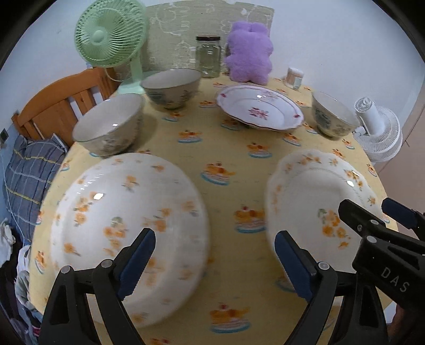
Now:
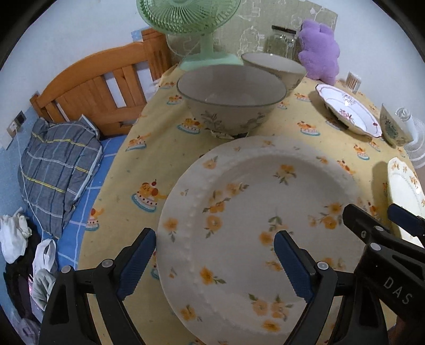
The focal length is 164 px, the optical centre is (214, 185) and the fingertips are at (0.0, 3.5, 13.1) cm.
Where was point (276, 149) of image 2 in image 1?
[125, 165]
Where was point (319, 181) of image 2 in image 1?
[154, 187]
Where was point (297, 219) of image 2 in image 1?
[136, 221]
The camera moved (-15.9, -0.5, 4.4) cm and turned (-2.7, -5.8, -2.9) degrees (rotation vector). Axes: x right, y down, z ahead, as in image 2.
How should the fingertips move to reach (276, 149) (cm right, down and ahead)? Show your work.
In image 1: (125, 165)
Lens distortion: too large to triangulate
Depth ~ 15.3 cm
Right of the camera ~ 6.2 cm
Down from the camera ~ -3.6 cm
Offset = (right, down, depth) - fingertips = (6.2, -3.6, 15.3) - (0.0, 3.5, 13.1) = (6.2, -7.1, 2.2) cm
If I closed now, would that point be between the fingertips? no
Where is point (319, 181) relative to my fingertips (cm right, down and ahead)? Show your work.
In image 1: (154, 187)
Lens distortion: too large to triangulate
Depth ~ 14.4 cm
Right of the camera ~ 10.9 cm
Down from the camera ~ -0.4 cm
Offset = (right, down, depth) - fingertips = (10.9, -0.4, 14.4) - (0.0, 3.5, 13.1) = (10.9, -3.9, 1.3) cm
If I closed now, would that point be between the fingertips? no
